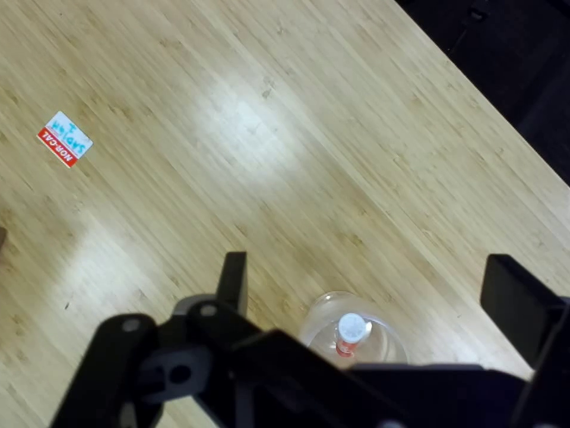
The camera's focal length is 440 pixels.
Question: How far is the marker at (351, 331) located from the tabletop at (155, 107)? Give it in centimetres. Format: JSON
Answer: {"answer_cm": 30.8}

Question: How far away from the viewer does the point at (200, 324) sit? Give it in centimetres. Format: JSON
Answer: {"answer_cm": 10.9}

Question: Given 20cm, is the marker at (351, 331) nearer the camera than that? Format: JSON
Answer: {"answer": false}

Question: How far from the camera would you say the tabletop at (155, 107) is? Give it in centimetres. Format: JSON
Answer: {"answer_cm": 45.5}

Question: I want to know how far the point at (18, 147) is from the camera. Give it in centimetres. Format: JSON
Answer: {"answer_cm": 46.3}

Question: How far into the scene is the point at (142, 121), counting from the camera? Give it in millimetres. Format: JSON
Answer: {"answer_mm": 456}

